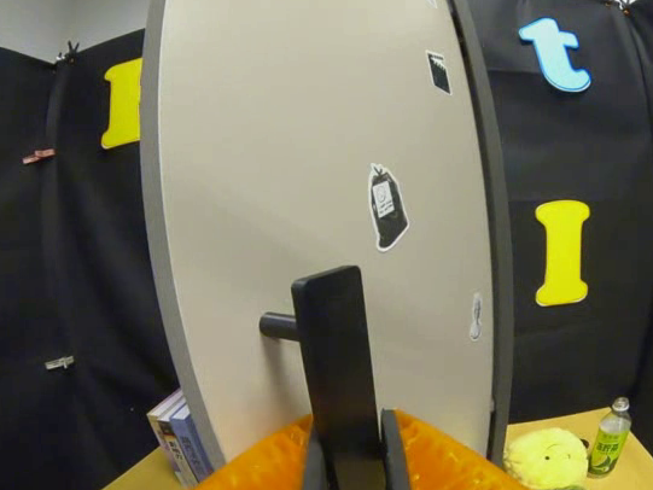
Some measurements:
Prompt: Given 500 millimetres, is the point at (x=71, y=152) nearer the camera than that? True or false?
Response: False

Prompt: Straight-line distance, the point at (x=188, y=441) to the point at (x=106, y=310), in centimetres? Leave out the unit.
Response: 55.5

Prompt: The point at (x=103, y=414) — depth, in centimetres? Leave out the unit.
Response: 98.3

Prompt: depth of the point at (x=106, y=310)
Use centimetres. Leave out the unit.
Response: 96.8

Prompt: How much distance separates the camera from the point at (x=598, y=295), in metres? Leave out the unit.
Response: 0.830

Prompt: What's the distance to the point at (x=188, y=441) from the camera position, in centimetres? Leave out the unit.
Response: 59.2

